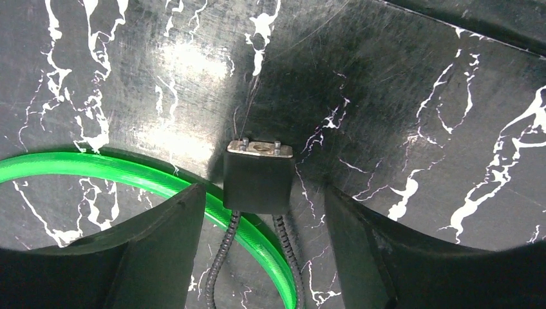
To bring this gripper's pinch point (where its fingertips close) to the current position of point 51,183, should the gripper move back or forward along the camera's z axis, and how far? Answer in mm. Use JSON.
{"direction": "forward", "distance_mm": 23}

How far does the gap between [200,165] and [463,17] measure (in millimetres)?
139

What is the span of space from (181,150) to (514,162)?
0.17 m

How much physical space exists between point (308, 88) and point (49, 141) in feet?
0.49

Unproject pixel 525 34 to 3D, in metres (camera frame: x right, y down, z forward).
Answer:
(0.106, -0.050, 0.113)

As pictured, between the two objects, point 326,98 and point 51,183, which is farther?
point 51,183

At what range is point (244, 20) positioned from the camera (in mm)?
121

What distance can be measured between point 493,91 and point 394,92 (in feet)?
0.14

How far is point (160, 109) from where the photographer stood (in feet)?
0.47

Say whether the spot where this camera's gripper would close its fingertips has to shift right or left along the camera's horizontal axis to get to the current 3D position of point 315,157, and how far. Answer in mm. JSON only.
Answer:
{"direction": "right", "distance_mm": 27}

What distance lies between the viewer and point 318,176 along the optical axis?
0.487 feet

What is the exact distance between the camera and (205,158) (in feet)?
0.50

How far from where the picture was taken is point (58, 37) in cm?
13.3

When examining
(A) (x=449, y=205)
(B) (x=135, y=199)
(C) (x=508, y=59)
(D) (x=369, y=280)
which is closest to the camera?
(D) (x=369, y=280)

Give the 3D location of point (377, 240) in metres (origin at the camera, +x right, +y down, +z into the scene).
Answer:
(0.031, 0.023, 0.078)

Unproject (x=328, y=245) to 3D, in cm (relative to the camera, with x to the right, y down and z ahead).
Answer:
(3.7, 5.3, 16.8)

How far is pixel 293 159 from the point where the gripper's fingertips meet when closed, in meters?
0.03

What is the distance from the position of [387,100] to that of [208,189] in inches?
4.14

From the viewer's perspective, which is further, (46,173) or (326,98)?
(46,173)

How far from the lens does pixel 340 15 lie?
116 millimetres

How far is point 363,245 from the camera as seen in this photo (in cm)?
8.8

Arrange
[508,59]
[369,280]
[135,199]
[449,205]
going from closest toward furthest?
[369,280] → [508,59] → [449,205] → [135,199]

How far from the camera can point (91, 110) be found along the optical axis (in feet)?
0.48

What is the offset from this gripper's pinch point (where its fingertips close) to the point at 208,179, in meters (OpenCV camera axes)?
(-0.031, -0.005, 0.008)

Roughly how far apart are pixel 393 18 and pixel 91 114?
0.15 metres

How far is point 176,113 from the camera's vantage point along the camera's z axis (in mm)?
143

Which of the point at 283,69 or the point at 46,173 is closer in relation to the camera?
the point at 283,69
